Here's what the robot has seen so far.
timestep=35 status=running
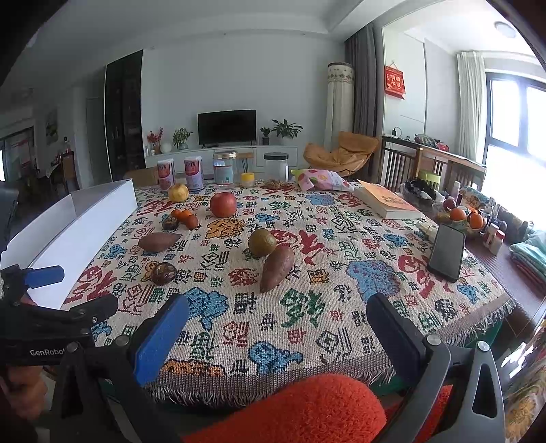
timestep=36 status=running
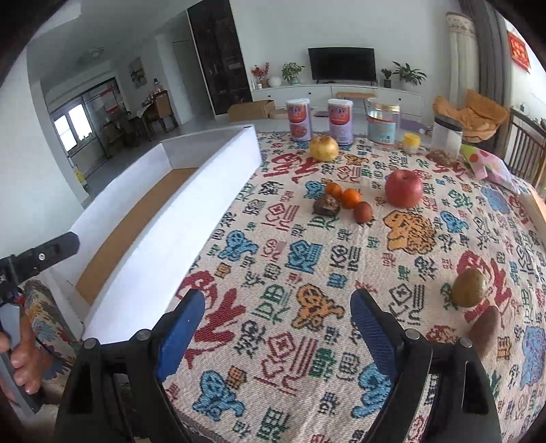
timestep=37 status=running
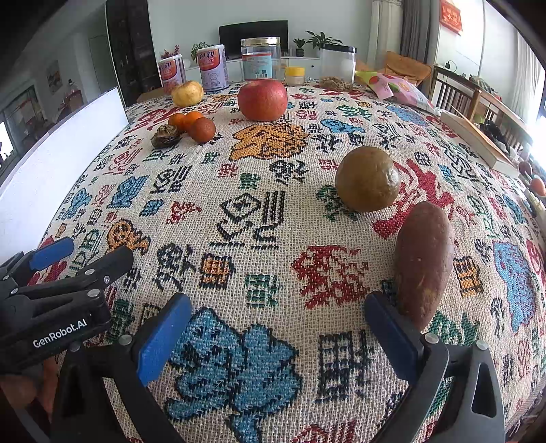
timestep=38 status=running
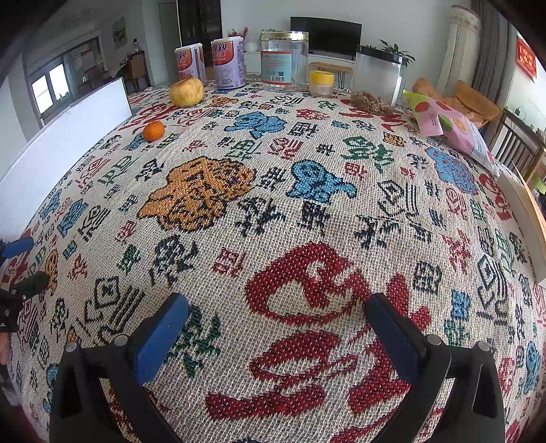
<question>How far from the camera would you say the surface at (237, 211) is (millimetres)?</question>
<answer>139 millimeters.</answer>
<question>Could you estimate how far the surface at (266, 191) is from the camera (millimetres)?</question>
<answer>157 millimeters.</answer>
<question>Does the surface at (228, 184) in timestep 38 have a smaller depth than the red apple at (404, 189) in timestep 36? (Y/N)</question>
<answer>Y.</answer>
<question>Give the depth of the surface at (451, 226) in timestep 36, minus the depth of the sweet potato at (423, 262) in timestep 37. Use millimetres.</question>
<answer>167 millimeters.</answer>
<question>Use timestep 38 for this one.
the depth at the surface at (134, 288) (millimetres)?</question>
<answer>110 millimeters.</answer>
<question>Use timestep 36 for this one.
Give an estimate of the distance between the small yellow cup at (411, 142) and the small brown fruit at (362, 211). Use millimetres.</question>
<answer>311 millimeters.</answer>
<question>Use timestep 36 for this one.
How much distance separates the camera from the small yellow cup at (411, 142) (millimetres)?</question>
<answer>402 millimeters.</answer>
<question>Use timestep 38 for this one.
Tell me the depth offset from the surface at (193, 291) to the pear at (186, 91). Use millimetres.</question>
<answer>154 millimeters.</answer>
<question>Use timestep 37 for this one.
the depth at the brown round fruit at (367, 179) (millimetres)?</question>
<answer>121 millimeters.</answer>
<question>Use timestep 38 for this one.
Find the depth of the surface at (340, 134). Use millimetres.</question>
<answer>220 millimeters.</answer>
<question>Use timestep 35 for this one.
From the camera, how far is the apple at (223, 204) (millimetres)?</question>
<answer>469 millimeters.</answer>
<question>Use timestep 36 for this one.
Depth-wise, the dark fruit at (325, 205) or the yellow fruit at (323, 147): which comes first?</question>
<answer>The dark fruit.</answer>
